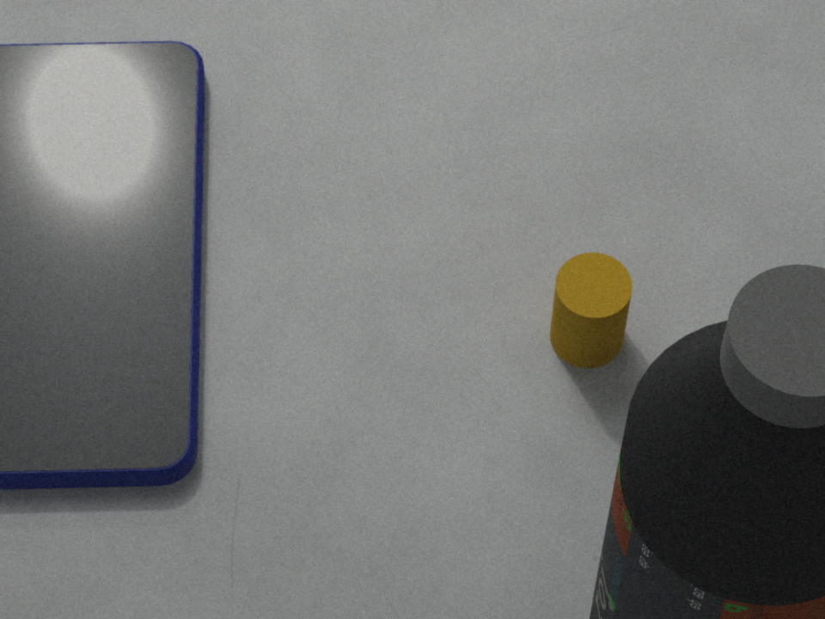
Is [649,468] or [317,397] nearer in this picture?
[649,468]

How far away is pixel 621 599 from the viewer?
0.524 metres

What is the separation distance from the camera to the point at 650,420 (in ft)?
1.572

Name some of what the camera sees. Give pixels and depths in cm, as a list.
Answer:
- cap (590, 309): 59.7 cm

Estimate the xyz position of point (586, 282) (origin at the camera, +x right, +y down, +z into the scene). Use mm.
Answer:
(46, -7, 602)

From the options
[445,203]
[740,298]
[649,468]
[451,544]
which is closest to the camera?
[740,298]

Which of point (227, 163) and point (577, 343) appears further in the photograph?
point (227, 163)

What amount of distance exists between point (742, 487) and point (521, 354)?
166 millimetres

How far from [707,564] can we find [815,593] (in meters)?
0.026

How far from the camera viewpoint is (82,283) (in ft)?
2.044

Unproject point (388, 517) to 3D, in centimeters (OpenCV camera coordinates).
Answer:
(-0.6, 5.5, 59.6)

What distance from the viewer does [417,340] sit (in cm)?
62.4

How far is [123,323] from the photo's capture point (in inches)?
24.27

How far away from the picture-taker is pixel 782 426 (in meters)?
0.453

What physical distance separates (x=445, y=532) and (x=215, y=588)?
6.2cm

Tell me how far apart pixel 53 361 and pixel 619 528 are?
18.0 cm

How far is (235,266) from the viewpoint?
0.636 metres

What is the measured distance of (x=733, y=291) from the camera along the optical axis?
633 mm
